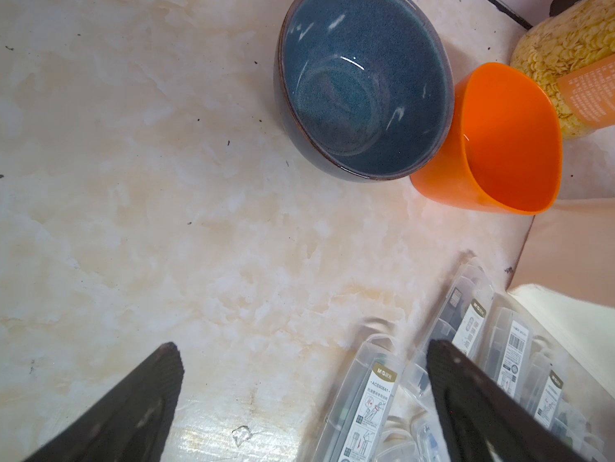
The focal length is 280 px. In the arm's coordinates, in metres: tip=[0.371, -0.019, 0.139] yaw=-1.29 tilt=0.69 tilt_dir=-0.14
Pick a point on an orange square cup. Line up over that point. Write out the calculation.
Orange square cup: at (502, 138)
Where the gripper would land: (249, 301)
Gap right in the image: about 0.237 m
Gap up in the image: about 0.138 m
Image right, in the arm's axes = (cos(yaw), sin(yaw)) = (cos(-1.29), sin(-1.29)) = (0.277, -0.961)
Image up, in the arm's axes = (-sin(yaw), cos(yaw)) = (0.961, 0.277)
Move = gap right * image right + gap up * image up = 0.237 * (0.277, -0.961) + 0.138 * (0.961, 0.277) = (0.198, -0.190) m
Target = tip + move = (0.371, -0.019) + (0.198, -0.190) = (0.569, -0.209) m
Length of the move = sqrt(0.198^2 + (-0.190)^2) = 0.274 m
Lined up already (within 0.02 m)? 0.274 >= 0.02, so no
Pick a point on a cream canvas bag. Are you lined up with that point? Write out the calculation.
Cream canvas bag: at (587, 335)
Where the gripper would land: (249, 301)
Gap right in the image: about 0.355 m
Gap up in the image: about -0.048 m
Image right, in the arm's axes = (cos(yaw), sin(yaw)) = (cos(-1.29), sin(-1.29)) = (0.277, -0.961)
Image up, in the arm's axes = (-sin(yaw), cos(yaw)) = (0.961, 0.277)
Move = gap right * image right + gap up * image up = 0.355 * (0.277, -0.961) + (-0.048) * (0.961, 0.277) = (0.052, -0.354) m
Target = tip + move = (0.371, -0.019) + (0.052, -0.354) = (0.423, -0.373) m
Length of the move = sqrt(0.052^2 + (-0.354)^2) = 0.358 m
Lined up (within 0.02 m)? 0.358 >= 0.02, so no
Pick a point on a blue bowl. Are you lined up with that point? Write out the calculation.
Blue bowl: at (361, 77)
Where the gripper would land: (249, 301)
Gap right in the image: about 0.092 m
Gap up in the image: about 0.182 m
Image right, in the arm's axes = (cos(yaw), sin(yaw)) = (cos(-1.29), sin(-1.29)) = (0.277, -0.961)
Image up, in the arm's axes = (-sin(yaw), cos(yaw)) = (0.961, 0.277)
Move = gap right * image right + gap up * image up = 0.092 * (0.277, -0.961) + 0.182 * (0.961, 0.277) = (0.200, -0.038) m
Target = tip + move = (0.371, -0.019) + (0.200, -0.038) = (0.571, -0.057) m
Length of the move = sqrt(0.200^2 + (-0.038)^2) = 0.204 m
Lined up (within 0.02 m)? 0.204 >= 0.02, so no
